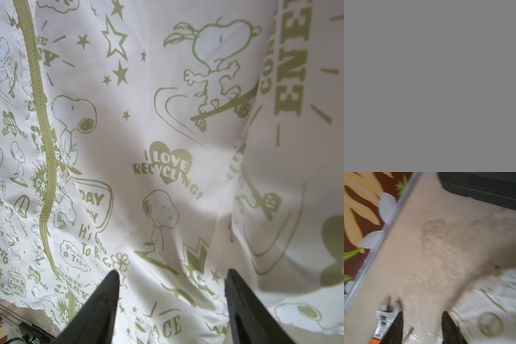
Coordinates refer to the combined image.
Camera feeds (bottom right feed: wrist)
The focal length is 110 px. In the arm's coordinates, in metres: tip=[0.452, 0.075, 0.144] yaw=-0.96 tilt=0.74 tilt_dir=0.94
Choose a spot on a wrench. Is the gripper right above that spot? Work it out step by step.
Wrench: at (386, 311)
Where the gripper would land: (440, 299)
Offset right in the image ≈ -0.117 m
Offset up in the image ≈ -0.028 m
Image right, in the arm's axes = (cos(yaw), sin(yaw)) = (cos(-0.96), sin(-0.96)) = (0.574, -0.819)
Image up, in the arm's axes = (-sin(yaw), cos(yaw)) = (0.819, 0.574)
Move = offset right × image right + offset up × image up = -0.117 × (0.574, -0.819) + (-0.028) × (0.819, 0.574) = (-0.090, 0.080) m
New position = tip + move = (0.452, 0.075) + (-0.090, 0.080) = (0.362, 0.155) m
Distance to move = √((-0.090)² + 0.080²) = 0.120 m
Lined up (within 0.02 m)? 0.120 ≥ 0.02, so no
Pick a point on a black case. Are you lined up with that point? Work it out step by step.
Black case: at (509, 188)
Where the gripper would land: (440, 299)
Offset right in the image ≈ 0.118 m
Offset up in the image ≈ 0.159 m
Image right, in the arm's axes = (cos(yaw), sin(yaw)) = (cos(-0.96), sin(-0.96)) = (0.574, -0.819)
Image up, in the arm's axes = (-sin(yaw), cos(yaw)) = (0.819, 0.574)
Move = offset right × image right + offset up × image up = 0.118 × (0.574, -0.819) + 0.159 × (0.819, 0.574) = (0.198, -0.005) m
New position = tip + move = (0.452, 0.075) + (0.198, -0.005) = (0.650, 0.070) m
Distance to move = √(0.198² + (-0.005)²) = 0.198 m
Lined up (within 0.02 m)? 0.198 ≥ 0.02, so no
